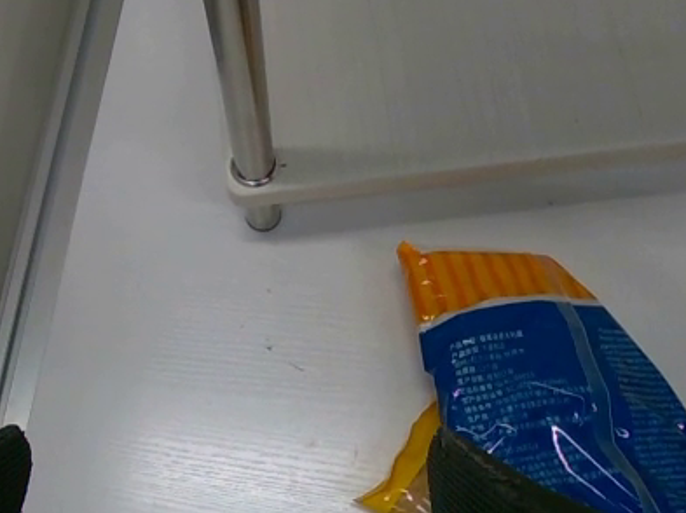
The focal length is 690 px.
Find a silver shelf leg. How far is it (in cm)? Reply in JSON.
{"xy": [241, 65], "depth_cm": 32.8}
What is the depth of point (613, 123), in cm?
41.5
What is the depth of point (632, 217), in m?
0.467
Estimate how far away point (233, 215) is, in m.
0.494
